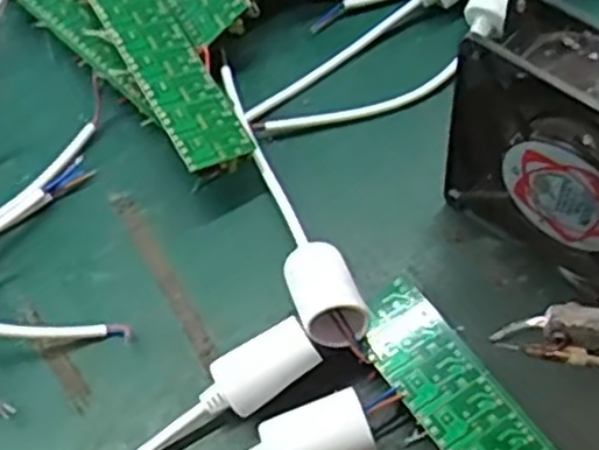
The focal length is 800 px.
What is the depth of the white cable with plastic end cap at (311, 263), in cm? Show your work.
Edges: (222, 65), (364, 364)
Physical size ≈ 16.2 cm
Size in pixels = √((364 - 222)² + (364 - 65)²) = 331 px
Depth = focal length · physical size / size in pixels = 800 · 16.2 / 331 = 39.2 cm
